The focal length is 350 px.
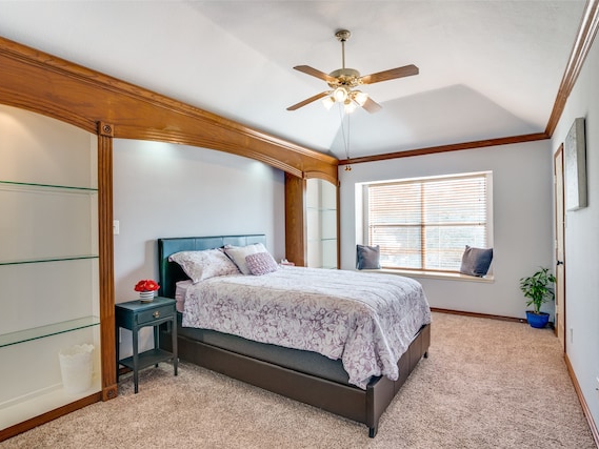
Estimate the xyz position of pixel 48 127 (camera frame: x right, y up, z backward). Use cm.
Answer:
(-192, 74, -261)

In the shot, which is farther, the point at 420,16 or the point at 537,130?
the point at 537,130

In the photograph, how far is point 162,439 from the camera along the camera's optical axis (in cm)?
217

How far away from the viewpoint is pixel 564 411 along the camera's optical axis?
2517 mm

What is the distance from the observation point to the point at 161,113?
10.7 ft

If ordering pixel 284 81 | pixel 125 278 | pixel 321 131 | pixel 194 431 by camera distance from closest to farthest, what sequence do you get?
pixel 194 431, pixel 125 278, pixel 284 81, pixel 321 131

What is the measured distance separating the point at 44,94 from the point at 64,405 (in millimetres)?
2198

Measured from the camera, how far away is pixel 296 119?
469cm

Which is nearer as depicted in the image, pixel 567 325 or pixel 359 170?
pixel 567 325

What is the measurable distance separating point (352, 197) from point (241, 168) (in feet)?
7.47

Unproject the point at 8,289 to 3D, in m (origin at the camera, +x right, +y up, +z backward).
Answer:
(-2.07, -0.46, -2.42)

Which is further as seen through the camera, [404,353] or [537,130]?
[537,130]

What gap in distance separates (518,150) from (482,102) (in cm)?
91

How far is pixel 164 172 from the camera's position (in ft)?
11.9

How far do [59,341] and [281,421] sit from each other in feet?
5.94

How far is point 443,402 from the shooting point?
265 cm

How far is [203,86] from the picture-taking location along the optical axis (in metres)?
3.40

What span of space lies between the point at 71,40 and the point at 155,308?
2102 mm

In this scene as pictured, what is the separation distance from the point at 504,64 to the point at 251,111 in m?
2.56

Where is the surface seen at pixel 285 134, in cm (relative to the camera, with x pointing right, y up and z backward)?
(-20, 126, -488)

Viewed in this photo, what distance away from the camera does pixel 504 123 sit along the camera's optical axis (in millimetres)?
4629

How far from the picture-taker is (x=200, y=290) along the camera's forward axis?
3.20 metres

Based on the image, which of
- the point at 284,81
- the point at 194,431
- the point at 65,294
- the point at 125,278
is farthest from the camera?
the point at 284,81
